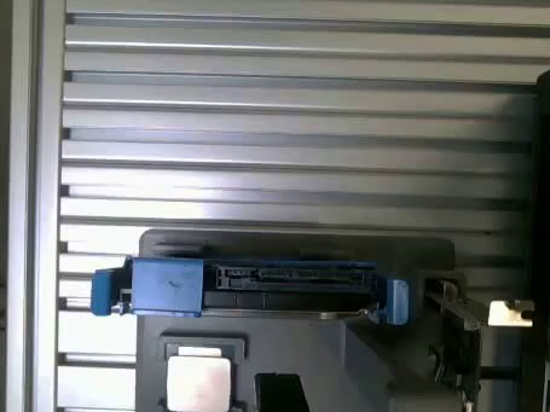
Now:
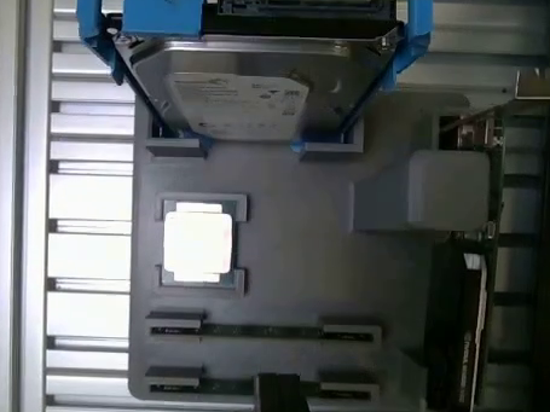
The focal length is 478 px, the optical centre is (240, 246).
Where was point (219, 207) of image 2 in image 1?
[218, 351]
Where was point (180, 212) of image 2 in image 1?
[182, 355]
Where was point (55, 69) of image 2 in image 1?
[62, 211]
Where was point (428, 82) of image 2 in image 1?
[416, 225]
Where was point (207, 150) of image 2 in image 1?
hidden
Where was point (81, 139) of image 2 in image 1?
[88, 277]
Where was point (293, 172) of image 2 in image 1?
hidden
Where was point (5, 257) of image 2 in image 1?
[16, 388]
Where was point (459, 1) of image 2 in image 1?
[446, 149]
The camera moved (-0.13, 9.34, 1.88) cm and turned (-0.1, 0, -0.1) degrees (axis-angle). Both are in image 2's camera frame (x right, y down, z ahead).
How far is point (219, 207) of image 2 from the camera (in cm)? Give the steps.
Same point in image 1: (218, 351)
Lens distortion: small
With the camera's turn undone = (218, 351) rotated by (0.1, 0, 0.1) degrees = (218, 350)
Parallax in y = 350 - 207 = 143 px
Pixels from centre = 350 - 246 = 104 px
Depth = (focal length * move down - pixels from centre * move ahead) / parallax = (478 * 9.34 - 104 * 1.88) / 143 = (4464.52 - 195.52) / 143 = 4269 / 143 = 29.9 cm
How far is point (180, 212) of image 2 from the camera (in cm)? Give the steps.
Same point in image 1: (182, 355)
Lens distortion: small
With the camera's turn undone = (182, 355) rotated by (0.1, 0, 0.1) degrees = (182, 354)
Parallax in y = 354 - 212 = 142 px
Pixels from centre = 354 - 246 = 108 px
Depth = (focal length * move down - pixels from centre * move ahead) / parallax = (478 * 9.34 - 108 * 1.88) / 142 = (4464.52 - 203.04) / 142 = 4261.48 / 142 = 30.0 cm
